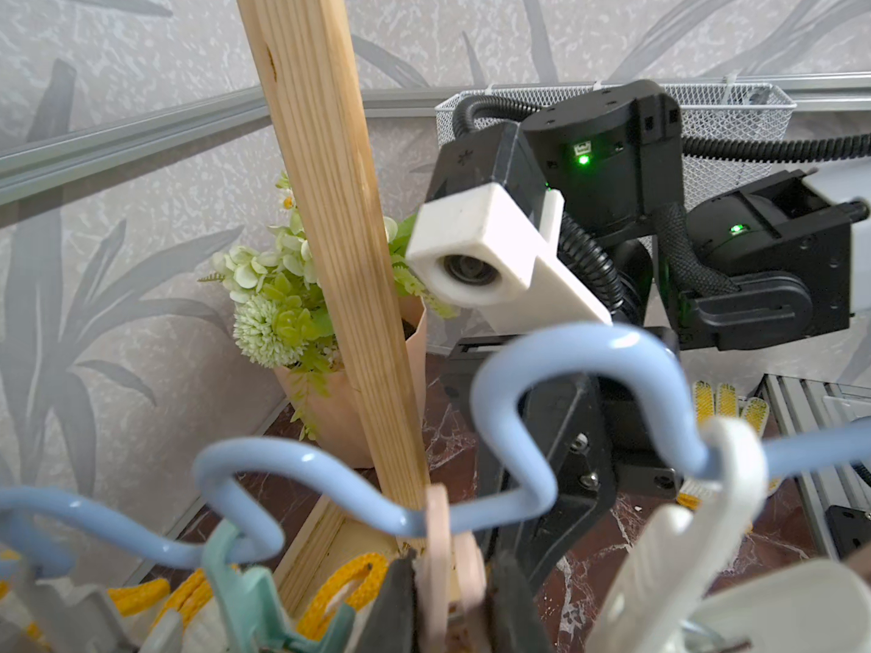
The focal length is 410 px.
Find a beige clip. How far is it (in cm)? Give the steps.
Location: (453, 621)
Edge pixels: (418, 597), (485, 596)
Apparent span = sqrt((485 - 418)^2 + (597 - 596)^2) = 67 px
True span ≈ 1.3 cm
Distance = focal length * true span / apparent span = 410 * 1.3 / 67 = 8.0 cm
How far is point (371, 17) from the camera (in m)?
0.53
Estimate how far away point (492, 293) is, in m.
0.13
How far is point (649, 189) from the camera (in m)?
0.20
